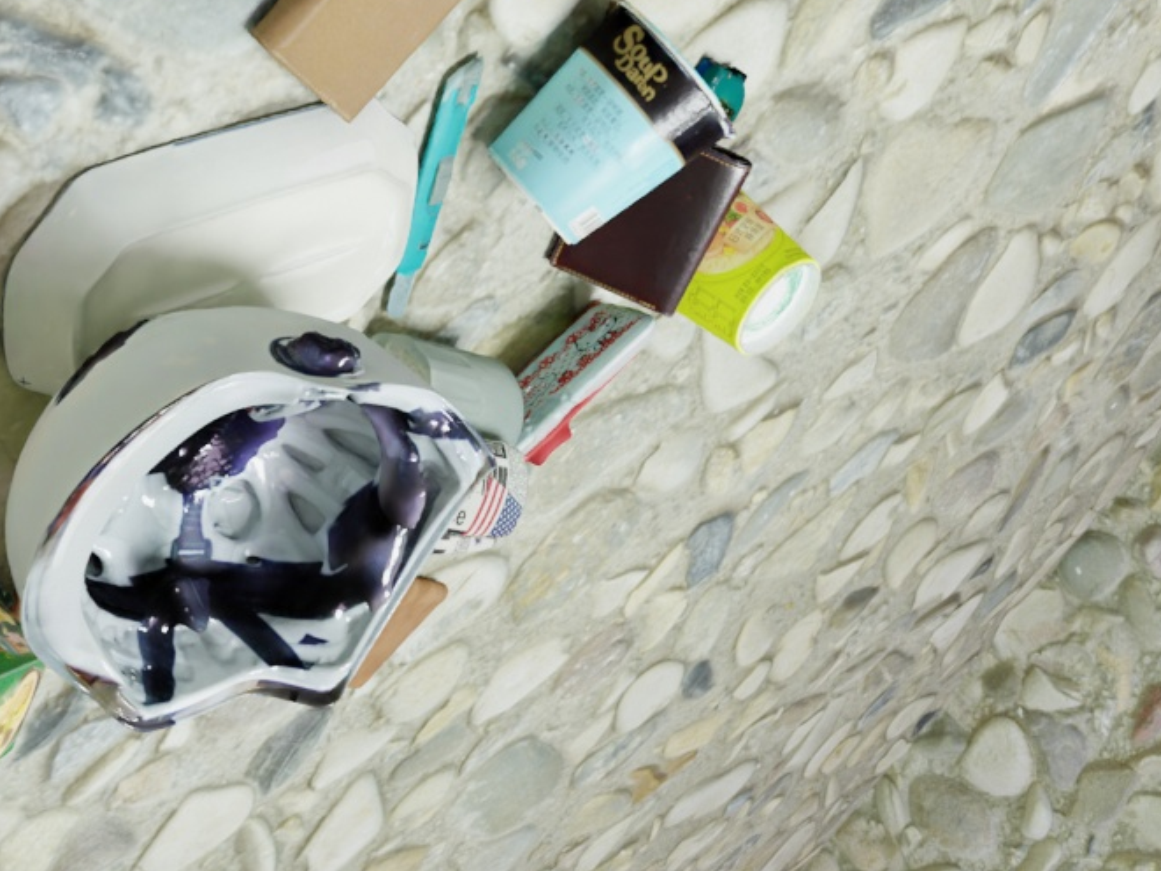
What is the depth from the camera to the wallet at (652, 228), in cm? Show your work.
Opposite edges: (717, 145), (632, 303)
True size parallel to the image plane ≈ 11.9 cm
Apparent size = √((717 - 632)² + (303 - 145)²) = 179 px
Focal length ≈ 1610 px
Distance = focal length · true size / apparent size = 1610 · 11.9 / 179 = 107.0 cm
